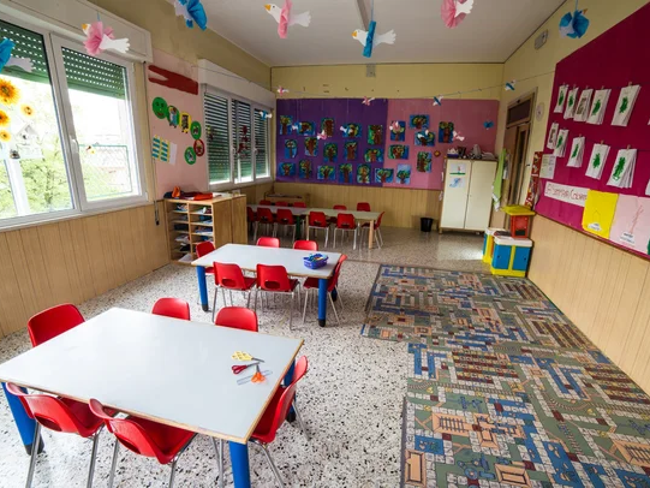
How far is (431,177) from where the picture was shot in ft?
27.4

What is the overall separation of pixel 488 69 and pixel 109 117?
25.0ft

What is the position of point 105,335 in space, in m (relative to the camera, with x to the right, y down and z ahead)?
(-1.38, 0.58, 2.13)

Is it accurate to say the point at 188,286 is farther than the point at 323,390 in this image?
Yes

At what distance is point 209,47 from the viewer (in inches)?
237

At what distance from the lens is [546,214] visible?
4676 millimetres

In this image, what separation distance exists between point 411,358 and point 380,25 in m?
5.55

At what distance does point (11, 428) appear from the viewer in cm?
230

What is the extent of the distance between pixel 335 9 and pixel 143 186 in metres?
3.94

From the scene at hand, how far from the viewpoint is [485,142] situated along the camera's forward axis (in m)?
7.94

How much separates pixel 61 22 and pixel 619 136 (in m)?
5.63

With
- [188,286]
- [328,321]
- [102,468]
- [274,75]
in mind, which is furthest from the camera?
[274,75]

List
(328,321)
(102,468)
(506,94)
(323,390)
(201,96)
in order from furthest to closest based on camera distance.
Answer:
(506,94), (201,96), (328,321), (323,390), (102,468)

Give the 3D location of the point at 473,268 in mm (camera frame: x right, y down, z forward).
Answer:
(2513, 415, 5536)

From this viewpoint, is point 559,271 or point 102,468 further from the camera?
point 559,271

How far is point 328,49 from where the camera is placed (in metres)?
7.12

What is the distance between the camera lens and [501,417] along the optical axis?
2.39 metres

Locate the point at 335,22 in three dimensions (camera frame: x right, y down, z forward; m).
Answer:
(0.19, -3.72, 5.58)

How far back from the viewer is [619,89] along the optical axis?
3148mm

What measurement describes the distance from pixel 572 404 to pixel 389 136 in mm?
7077

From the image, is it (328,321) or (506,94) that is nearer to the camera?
(328,321)

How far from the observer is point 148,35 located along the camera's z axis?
4.54m

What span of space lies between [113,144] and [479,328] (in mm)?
5094
